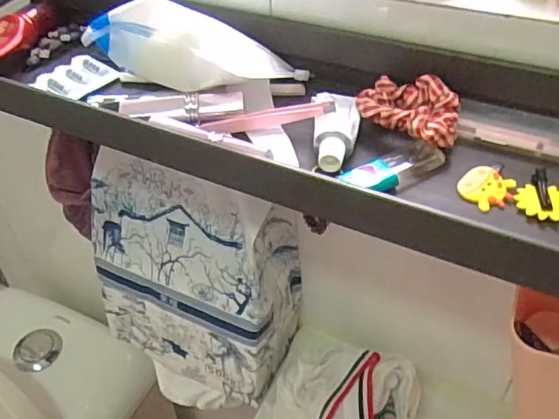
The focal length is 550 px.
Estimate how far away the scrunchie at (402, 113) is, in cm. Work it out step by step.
Edge pixels: (356, 95), (456, 131)
True size ≈ 6.9 cm
Size in pixels = √((456 - 356)² + (131 - 95)²) = 106 px
Depth = focal length × true size / size in pixels = 550 × 6.9 / 106 = 35.8 cm
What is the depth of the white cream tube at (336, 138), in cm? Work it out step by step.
Edge pixels: (332, 93), (335, 173)
True size ≈ 5.4 cm
Size in pixels = √((335 - 332)² + (173 - 93)²) = 80 px
Depth = focal length × true size / size in pixels = 550 × 5.4 / 80 = 37.1 cm
